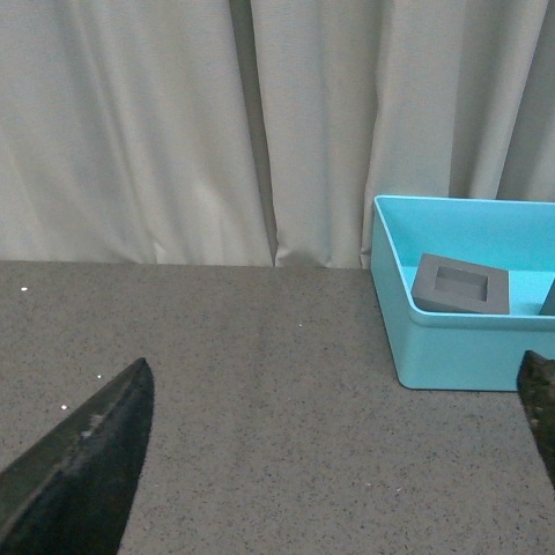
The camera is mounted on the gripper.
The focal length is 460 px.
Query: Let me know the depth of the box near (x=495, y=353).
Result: 0.415 meters
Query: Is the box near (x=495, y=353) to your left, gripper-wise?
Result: no
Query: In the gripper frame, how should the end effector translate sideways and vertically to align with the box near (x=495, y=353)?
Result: 0.179 meters right; 0.195 meters down
